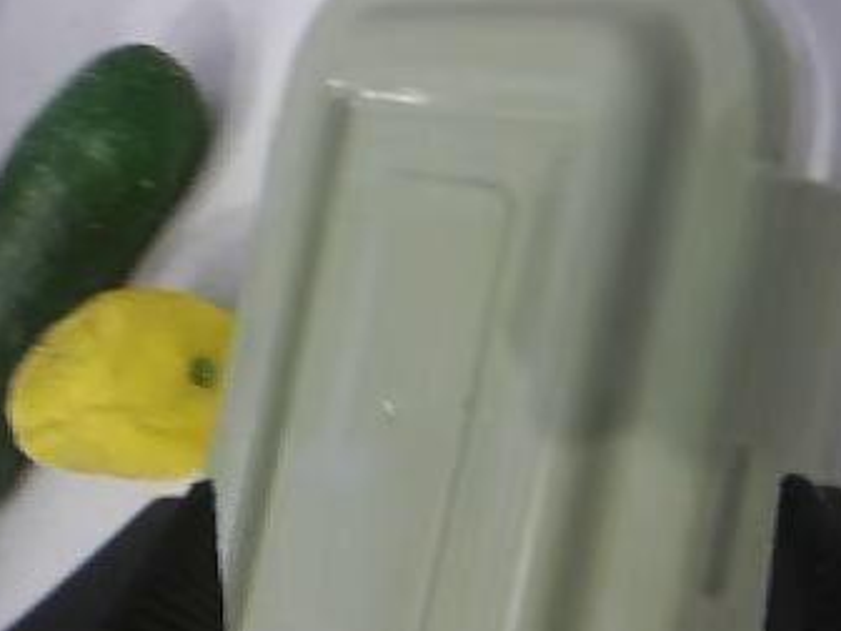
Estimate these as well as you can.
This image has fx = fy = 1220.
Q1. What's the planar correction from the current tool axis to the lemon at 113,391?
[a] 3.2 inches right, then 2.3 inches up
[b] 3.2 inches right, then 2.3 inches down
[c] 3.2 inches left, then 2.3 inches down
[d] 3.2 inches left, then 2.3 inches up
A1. [c] 3.2 inches left, then 2.3 inches down

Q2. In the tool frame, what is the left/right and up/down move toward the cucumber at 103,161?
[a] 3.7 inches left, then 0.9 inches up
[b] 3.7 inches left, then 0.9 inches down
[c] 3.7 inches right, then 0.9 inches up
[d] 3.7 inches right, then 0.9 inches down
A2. [b] 3.7 inches left, then 0.9 inches down

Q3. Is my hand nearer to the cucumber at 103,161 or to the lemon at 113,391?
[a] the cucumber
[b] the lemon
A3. [b] the lemon

